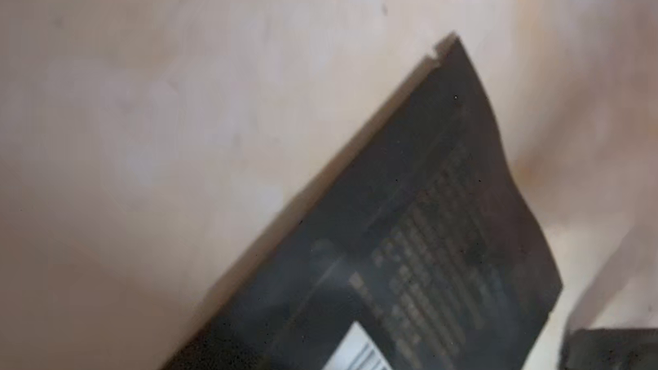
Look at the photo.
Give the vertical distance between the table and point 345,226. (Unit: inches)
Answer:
0.0 in.
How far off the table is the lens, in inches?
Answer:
3.1 in.
